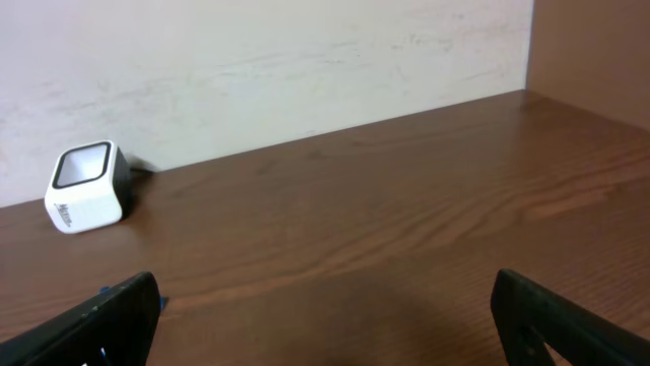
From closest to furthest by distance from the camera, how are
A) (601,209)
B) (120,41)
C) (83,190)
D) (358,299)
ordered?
(358,299), (601,209), (83,190), (120,41)

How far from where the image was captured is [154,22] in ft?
1.60

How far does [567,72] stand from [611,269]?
16.41 inches

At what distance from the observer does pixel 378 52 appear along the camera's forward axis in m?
0.57

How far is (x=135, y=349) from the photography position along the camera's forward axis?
8.2 centimetres

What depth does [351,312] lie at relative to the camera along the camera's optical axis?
27.9 cm

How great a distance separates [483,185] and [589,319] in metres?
0.37

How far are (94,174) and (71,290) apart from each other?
173 mm

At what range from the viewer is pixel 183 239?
16.05 inches

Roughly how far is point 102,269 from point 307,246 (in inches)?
9.65

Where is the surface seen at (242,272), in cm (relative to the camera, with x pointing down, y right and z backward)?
(9.5, -8.3, -34.1)

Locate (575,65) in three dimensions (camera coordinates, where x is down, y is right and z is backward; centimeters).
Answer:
(-19.0, 41.6, -53.5)

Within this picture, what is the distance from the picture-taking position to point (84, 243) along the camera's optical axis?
0.44 m

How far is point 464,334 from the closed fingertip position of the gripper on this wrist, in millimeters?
203

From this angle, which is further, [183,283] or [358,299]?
[183,283]

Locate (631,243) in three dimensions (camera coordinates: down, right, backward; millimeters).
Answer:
(56, 279, -295)

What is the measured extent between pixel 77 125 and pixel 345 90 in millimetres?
452

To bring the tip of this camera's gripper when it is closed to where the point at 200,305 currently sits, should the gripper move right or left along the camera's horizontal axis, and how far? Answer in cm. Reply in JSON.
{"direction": "left", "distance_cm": 11.6}

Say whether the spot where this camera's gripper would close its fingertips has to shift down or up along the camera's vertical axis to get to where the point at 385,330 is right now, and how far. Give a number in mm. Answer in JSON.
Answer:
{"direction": "down", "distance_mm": 83}

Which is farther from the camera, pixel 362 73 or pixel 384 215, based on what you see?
pixel 362 73

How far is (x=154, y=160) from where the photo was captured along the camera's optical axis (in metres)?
0.58

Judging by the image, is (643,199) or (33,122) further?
(33,122)

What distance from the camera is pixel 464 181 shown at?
0.42 metres

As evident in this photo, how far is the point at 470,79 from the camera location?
2.067 feet

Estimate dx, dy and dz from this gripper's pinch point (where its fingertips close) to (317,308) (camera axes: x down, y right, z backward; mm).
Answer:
(76, -4, -194)

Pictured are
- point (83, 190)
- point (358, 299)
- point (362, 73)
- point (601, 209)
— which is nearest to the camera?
point (358, 299)

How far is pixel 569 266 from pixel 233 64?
20.21 inches
